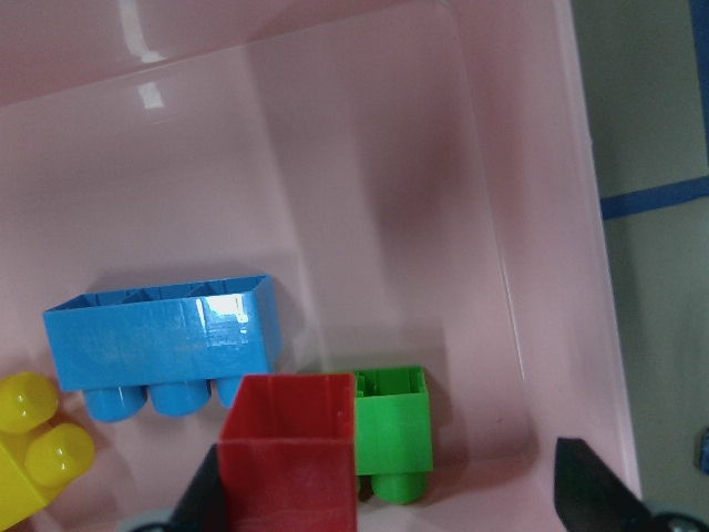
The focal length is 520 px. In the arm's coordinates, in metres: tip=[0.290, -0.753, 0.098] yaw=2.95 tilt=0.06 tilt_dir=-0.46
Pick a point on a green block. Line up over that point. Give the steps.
Green block: at (392, 410)
Where the gripper would land: (392, 366)
Error right in the image ~ 0.000 m
Error up in the image ~ -0.011 m
Image right, in the arm's axes = (cos(yaw), sin(yaw)) = (cos(2.95), sin(2.95)) = (-0.982, 0.190)
Image up, in the arm's axes = (-sin(yaw), cos(yaw)) = (-0.190, -0.982)
Move = error right * image right + error up * image up = 0.000 * (-0.982, 0.190) + (-0.011) * (-0.190, -0.982) = (0.002, 0.011) m
Target = tip + move = (0.290, -0.753) + (0.002, 0.011) = (0.292, -0.742) m
Distance to move = sqrt(0.002**2 + 0.011**2) = 0.011 m
Lined up before moving (within 0.02 m)? 0.011 < 0.02, so yes
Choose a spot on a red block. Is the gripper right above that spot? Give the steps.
Red block: at (316, 488)
Where the gripper would land: (392, 366)
Error right in the image ~ -0.019 m
Error up in the image ~ 0.005 m, ignoring height (the point only appears below the landing spot because of the viewpoint)
Image right, in the arm's axes = (cos(yaw), sin(yaw)) = (cos(2.95), sin(2.95)) = (-0.982, 0.190)
Image up, in the arm's axes = (-sin(yaw), cos(yaw)) = (-0.190, -0.982)
Move = error right * image right + error up * image up = -0.019 * (-0.982, 0.190) + 0.005 * (-0.190, -0.982) = (0.018, -0.009) m
Target = tip + move = (0.290, -0.753) + (0.018, -0.009) = (0.308, -0.762) m
Distance to move = sqrt(0.018**2 + (-0.009)**2) = 0.02012 m
Lined up (within 0.02 m)? 0.02012 >= 0.02, so no
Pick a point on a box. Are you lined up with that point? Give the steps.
Box: at (378, 154)
Where the gripper would land: (392, 366)
Error right in the image ~ -0.005 m
Error up in the image ~ 0.101 m
Image right, in the arm's axes = (cos(yaw), sin(yaw)) = (cos(2.95), sin(2.95)) = (-0.982, 0.190)
Image up, in the arm's axes = (-sin(yaw), cos(yaw)) = (-0.190, -0.982)
Move = error right * image right + error up * image up = -0.005 * (-0.982, 0.190) + 0.101 * (-0.190, -0.982) = (-0.014, -0.100) m
Target = tip + move = (0.290, -0.753) + (-0.014, -0.100) = (0.276, -0.853) m
Distance to move = sqrt((-0.014)**2 + (-0.100)**2) = 0.101 m
Lined up (within 0.02 m)? 0.101 >= 0.02, so no
